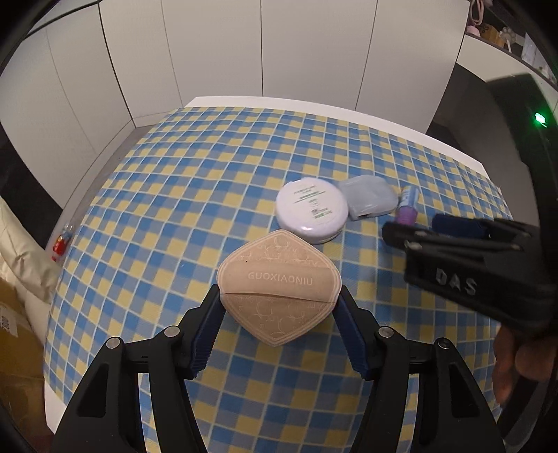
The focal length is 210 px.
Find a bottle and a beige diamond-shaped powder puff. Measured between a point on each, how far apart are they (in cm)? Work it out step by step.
Bottle: at (407, 213), depth ≈ 15.4 cm
Beige diamond-shaped powder puff: at (279, 286), depth ≈ 10.7 cm
Offset across the image ≈ 11.7 cm
Depth offset = 15.4 - 10.7 = 4.7 cm
Distance = sqrt(offset across the image^2 + depth offset^2) = sqrt(11.7^2 + 4.7^2) = 12.6 cm
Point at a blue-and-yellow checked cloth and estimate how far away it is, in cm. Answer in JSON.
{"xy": [194, 191], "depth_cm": 18.3}
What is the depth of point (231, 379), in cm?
11.0
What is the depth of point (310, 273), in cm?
11.3
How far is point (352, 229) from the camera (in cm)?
16.6
